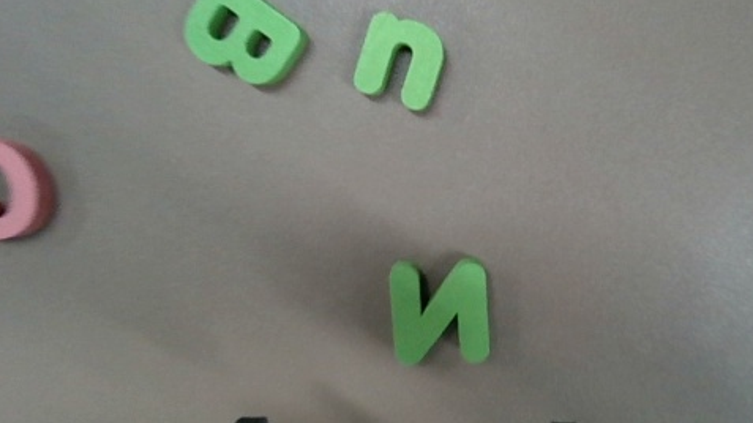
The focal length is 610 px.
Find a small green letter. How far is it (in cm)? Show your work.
Pixel: (223, 41)
Endpoints: (194, 3), (289, 69)
Size in pixels = √((289 - 194)² + (69 - 3)²) = 116 px
True size ≈ 3.3 cm
Depth = focal length · true size / size in pixels = 610 · 3.3 / 116 = 17.4 cm
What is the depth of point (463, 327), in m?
0.191
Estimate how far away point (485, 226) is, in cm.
19.3
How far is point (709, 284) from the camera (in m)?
0.194
